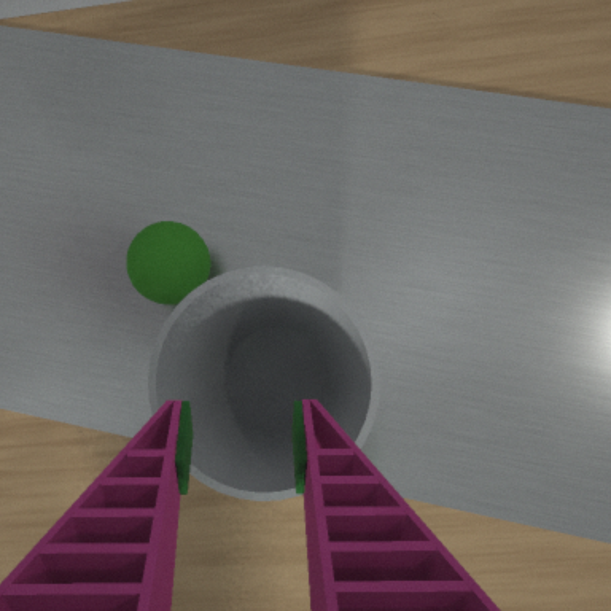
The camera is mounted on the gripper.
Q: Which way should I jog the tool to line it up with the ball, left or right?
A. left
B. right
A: A.
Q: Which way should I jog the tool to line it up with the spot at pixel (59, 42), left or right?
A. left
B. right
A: A.
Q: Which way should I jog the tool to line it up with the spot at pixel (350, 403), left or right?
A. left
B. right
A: B.
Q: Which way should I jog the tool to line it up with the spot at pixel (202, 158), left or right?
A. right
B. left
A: B.
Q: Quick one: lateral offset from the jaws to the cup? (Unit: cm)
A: right 0.6 cm
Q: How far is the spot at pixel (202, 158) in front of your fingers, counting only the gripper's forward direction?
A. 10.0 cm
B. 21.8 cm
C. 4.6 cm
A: B.
